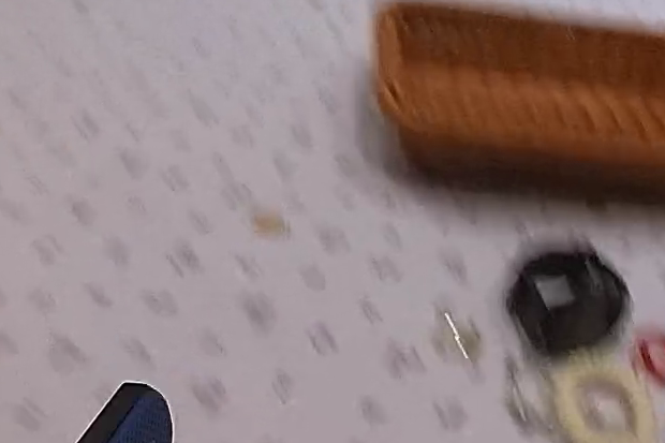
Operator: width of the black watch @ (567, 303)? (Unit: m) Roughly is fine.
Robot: 0.06 metres
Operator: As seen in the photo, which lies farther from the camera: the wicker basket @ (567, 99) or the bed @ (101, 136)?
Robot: The wicker basket
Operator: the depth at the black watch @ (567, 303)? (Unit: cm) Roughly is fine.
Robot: 31 centimetres
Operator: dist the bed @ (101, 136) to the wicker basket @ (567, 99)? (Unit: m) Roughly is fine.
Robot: 0.36 metres
